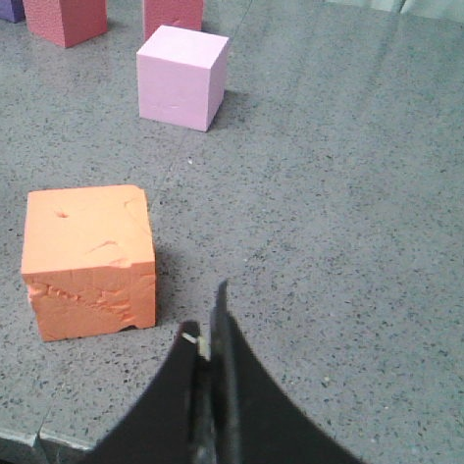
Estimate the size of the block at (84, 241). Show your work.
Real span ≈ 8.2 cm
Edge pixels: (79, 188), (95, 334)
Apparent span = √((95 − 79)² + (334 − 188)²) = 147 px
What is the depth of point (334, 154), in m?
0.413
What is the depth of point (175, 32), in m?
0.420
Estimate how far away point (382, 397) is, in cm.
25.8
